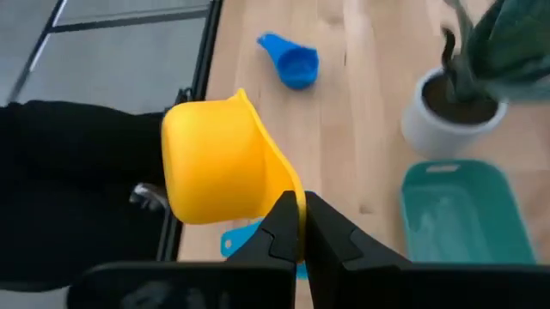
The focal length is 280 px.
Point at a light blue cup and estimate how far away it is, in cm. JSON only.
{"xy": [295, 58], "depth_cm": 44.2}
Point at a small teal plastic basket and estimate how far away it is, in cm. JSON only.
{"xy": [465, 228], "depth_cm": 32.4}
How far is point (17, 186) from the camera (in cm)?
56.4
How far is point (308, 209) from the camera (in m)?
0.09
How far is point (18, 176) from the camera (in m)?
0.57
